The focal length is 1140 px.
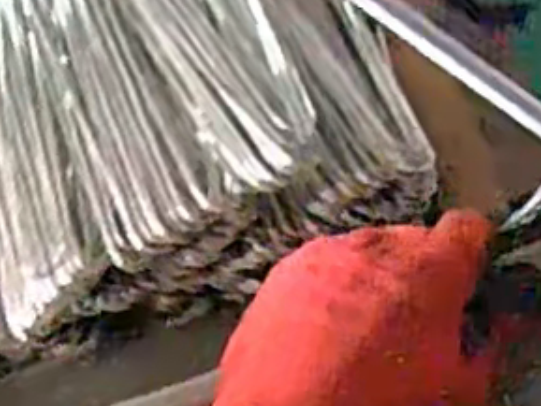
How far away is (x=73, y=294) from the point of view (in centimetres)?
50.0

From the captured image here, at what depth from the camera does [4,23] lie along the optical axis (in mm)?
585

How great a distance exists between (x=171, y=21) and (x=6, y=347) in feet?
0.558

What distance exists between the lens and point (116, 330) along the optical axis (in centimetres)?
51.2

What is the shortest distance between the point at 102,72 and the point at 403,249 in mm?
211

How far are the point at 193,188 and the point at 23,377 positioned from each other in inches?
4.35

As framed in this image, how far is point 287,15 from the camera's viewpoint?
558mm

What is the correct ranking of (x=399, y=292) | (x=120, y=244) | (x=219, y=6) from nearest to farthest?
(x=399, y=292) < (x=120, y=244) < (x=219, y=6)

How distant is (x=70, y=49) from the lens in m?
0.565

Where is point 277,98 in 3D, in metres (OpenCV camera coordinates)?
(0.003, -0.047, 0.506)

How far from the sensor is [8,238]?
1.727ft

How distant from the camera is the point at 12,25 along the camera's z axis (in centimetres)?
58.4

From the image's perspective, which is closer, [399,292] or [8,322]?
[399,292]

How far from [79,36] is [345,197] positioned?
0.551 feet

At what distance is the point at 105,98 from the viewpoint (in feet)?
1.775

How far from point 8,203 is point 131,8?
116 mm

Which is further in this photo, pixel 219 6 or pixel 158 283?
pixel 219 6

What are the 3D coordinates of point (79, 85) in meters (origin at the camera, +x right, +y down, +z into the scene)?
(-0.090, -0.056, 0.551)

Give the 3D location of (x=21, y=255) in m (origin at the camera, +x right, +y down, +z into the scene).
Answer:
(-0.109, 0.022, 0.519)

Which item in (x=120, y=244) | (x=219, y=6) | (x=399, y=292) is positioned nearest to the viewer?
(x=399, y=292)

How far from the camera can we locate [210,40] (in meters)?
0.546

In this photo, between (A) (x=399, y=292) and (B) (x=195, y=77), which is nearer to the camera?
(A) (x=399, y=292)

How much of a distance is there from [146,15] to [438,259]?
0.227 metres
